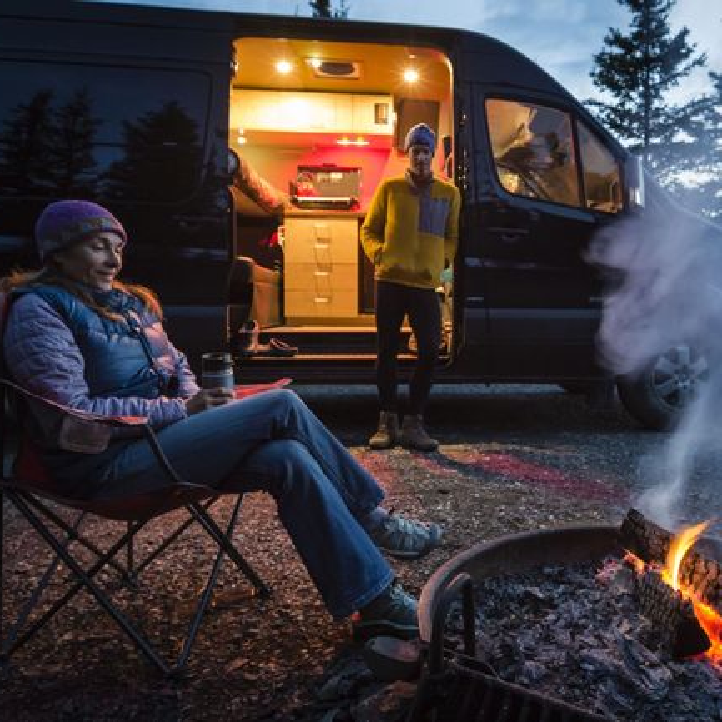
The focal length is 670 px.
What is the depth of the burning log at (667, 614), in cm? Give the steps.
Opposite edges: (644, 571), (694, 655)
Physical size ≈ 24.1 cm
Size in the image = √((694 - 644)² + (655 - 571)²) = 98 px
Depth = focal length · physical size / size in the image = 670 · 24.1 / 98 = 164.8 cm
